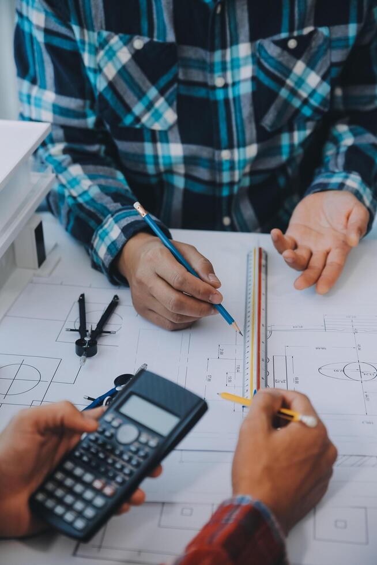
length of the blue pencil at pixel (181, 259) = 7 inches
width of the triangular scale ruler in scene = 1 inch
the scientific calculator at pixel (116, 455) maximum length = 6 inches
greater camera distance (the triangular scale ruler, the scientific calculator at pixel (116, 455)) = the triangular scale ruler
